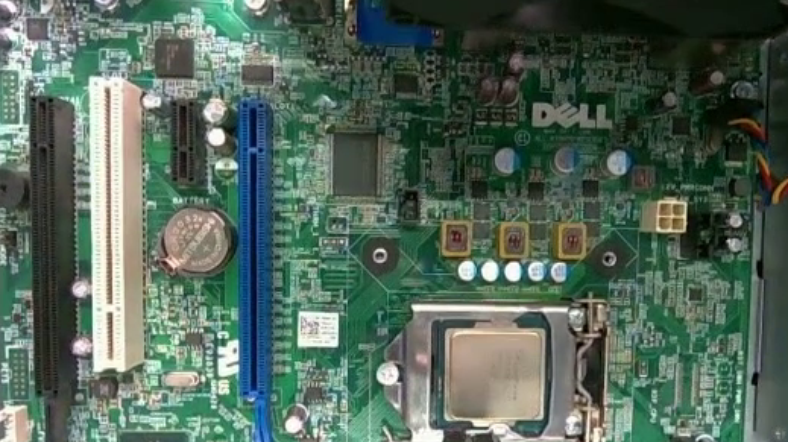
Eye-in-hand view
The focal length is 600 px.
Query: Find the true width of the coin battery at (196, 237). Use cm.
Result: 2.3 cm
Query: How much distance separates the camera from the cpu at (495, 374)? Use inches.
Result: 7.6 in
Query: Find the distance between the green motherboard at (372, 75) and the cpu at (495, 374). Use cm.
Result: 10.3 cm
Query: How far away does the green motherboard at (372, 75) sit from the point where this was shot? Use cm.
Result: 19.1 cm
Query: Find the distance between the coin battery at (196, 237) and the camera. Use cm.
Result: 18.5 cm
